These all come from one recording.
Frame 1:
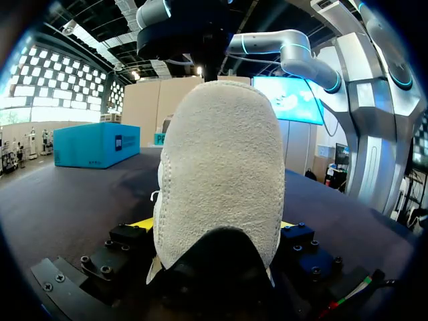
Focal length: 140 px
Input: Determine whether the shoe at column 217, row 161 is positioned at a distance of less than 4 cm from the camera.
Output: no
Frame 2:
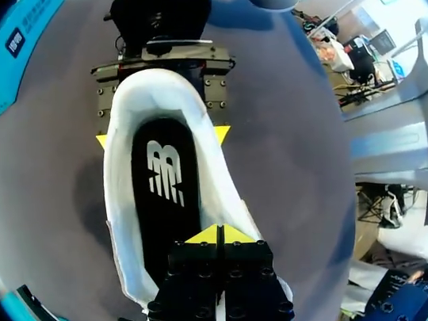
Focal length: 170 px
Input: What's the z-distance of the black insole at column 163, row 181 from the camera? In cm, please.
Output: 14.2 cm
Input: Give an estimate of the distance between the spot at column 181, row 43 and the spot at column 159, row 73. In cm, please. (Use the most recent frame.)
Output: 7.2 cm
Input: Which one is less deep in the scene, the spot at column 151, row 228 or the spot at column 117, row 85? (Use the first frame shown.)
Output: the spot at column 151, row 228
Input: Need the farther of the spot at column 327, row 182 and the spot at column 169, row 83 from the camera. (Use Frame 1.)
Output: the spot at column 169, row 83
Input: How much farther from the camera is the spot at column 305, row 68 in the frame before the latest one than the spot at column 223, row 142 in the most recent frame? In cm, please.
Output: 12.4 cm
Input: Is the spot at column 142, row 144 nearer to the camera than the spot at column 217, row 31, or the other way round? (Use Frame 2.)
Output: the spot at column 142, row 144
